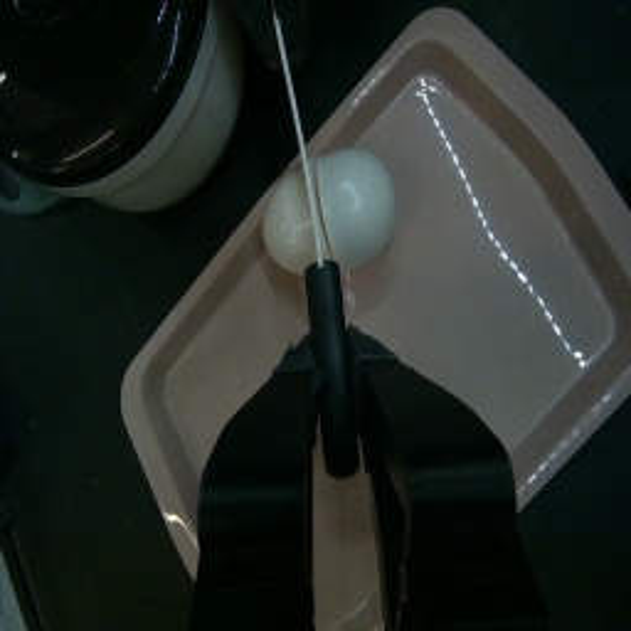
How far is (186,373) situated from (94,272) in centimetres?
7.2

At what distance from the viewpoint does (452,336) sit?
0.174 m

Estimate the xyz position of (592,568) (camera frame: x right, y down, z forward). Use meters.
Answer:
(0.115, 0.079, 0.160)

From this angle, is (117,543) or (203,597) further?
(117,543)

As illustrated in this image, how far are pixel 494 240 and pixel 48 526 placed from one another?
0.836 feet

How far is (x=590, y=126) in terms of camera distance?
17.2cm

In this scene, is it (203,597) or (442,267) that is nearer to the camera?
(203,597)

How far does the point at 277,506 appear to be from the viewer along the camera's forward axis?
7.2cm

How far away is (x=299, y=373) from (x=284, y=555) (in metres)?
0.043

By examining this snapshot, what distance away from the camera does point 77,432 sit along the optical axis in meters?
0.210

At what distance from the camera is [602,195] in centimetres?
15.7

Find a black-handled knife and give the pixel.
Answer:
[321,309]

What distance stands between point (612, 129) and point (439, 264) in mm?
87

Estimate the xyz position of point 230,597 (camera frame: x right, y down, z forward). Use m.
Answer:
(-0.015, 0.037, 0.067)

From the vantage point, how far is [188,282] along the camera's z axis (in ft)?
0.671

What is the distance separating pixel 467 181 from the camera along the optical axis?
178 millimetres

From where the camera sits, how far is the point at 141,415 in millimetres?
192
